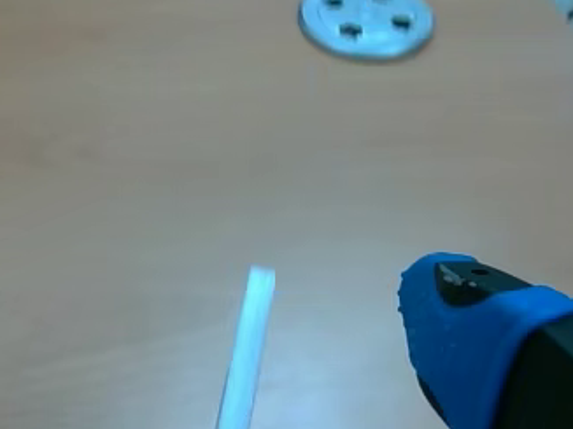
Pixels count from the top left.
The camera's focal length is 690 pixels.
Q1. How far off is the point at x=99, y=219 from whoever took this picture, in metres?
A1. 0.294 metres, roughly.

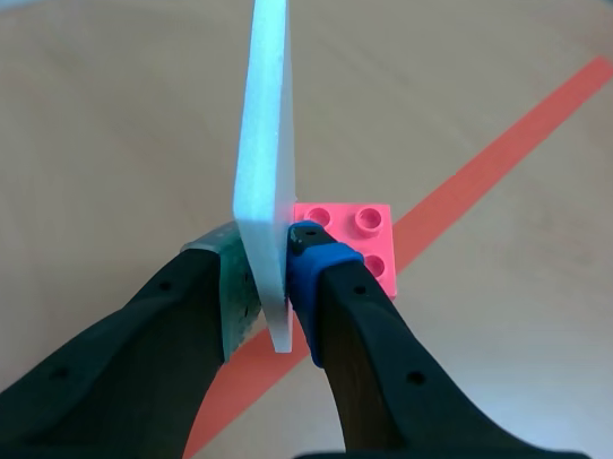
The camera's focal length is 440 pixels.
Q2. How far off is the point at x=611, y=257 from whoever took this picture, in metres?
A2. 0.240 metres, roughly.

